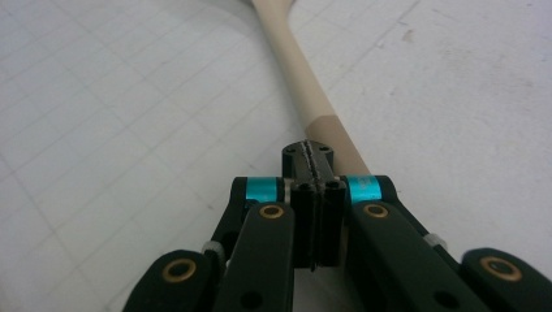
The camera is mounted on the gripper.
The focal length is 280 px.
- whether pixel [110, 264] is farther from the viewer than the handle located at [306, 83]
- no
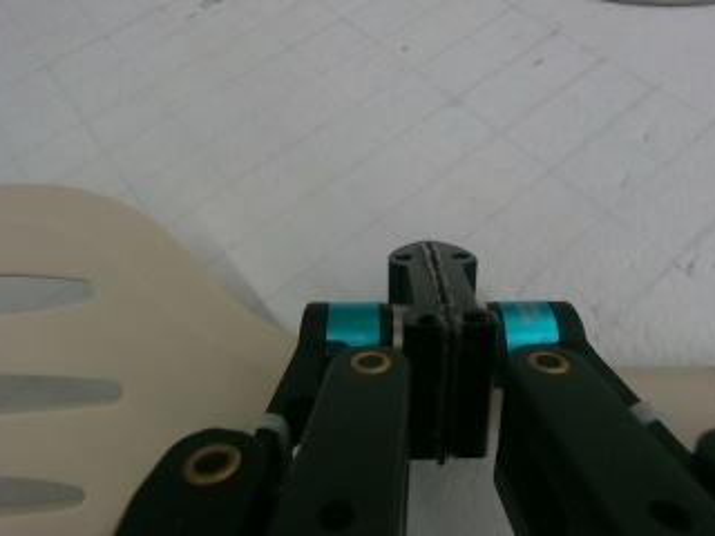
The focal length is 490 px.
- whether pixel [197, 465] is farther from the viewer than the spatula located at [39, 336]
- no
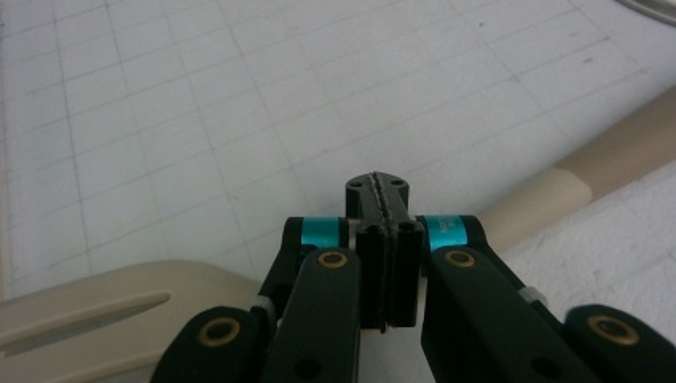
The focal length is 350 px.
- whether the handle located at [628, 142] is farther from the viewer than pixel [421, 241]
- yes
